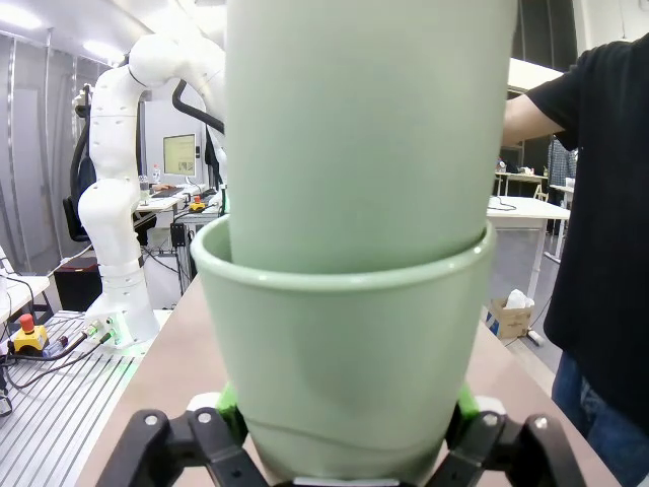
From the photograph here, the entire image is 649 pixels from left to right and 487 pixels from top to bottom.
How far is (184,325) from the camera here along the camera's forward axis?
0.648m

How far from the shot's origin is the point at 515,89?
5.117m

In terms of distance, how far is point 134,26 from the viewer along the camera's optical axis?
293.0 centimetres

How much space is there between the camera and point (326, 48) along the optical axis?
53mm

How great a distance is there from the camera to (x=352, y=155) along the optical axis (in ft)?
0.197

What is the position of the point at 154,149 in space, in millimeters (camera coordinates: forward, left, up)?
(3148, 1618, 1060)

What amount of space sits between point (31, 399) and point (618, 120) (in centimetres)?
118.4

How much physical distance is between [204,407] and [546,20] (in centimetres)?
692.1

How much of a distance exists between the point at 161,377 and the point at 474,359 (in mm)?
486

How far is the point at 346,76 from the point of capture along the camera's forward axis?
0.055 m

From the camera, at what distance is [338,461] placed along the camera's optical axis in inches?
3.32

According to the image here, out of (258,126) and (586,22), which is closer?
(258,126)

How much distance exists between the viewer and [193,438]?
0.088m

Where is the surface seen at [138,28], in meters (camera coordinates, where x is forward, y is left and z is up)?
(3.007, 1.980, 2.482)

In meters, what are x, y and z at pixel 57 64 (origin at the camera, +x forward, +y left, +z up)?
(2.793, 2.888, 2.126)

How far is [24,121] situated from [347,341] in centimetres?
407.3

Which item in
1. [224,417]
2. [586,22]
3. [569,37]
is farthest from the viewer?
[569,37]

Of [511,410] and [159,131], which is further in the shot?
[159,131]

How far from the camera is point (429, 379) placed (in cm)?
7.7

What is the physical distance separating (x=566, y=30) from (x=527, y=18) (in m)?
0.850

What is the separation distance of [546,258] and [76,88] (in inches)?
237.63

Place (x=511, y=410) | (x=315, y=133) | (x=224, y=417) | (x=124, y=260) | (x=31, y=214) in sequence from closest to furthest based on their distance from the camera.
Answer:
(x=315, y=133) < (x=224, y=417) < (x=511, y=410) < (x=124, y=260) < (x=31, y=214)

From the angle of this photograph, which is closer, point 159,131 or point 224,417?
point 224,417
